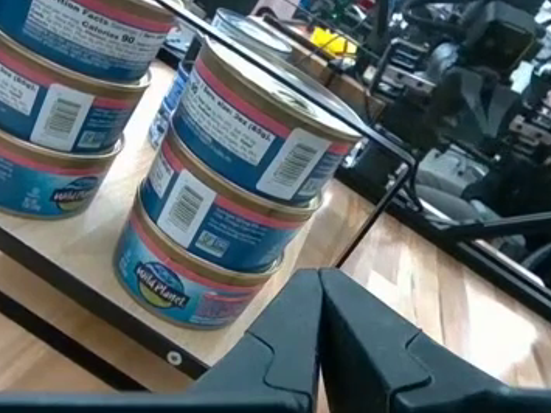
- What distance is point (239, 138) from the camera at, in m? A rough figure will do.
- 0.20 m
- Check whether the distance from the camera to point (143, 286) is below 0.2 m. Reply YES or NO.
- NO
